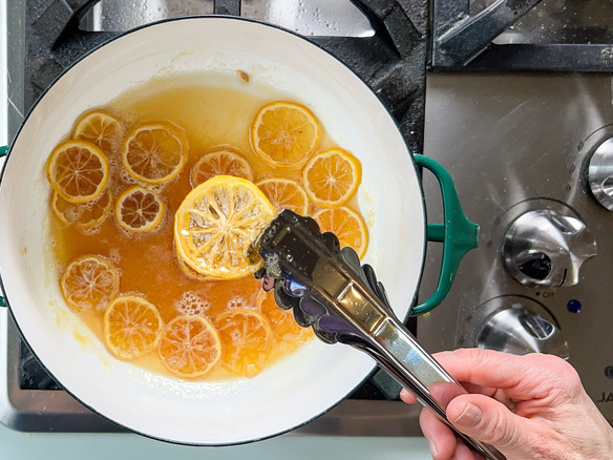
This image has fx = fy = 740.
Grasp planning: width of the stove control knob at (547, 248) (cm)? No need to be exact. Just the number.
6

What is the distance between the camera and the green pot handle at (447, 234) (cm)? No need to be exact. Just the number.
44

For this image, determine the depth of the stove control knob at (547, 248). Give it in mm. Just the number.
475

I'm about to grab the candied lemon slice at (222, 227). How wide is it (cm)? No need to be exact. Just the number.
6

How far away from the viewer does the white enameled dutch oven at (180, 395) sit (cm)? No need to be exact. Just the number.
52

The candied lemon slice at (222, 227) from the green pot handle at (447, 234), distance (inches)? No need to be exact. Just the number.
6

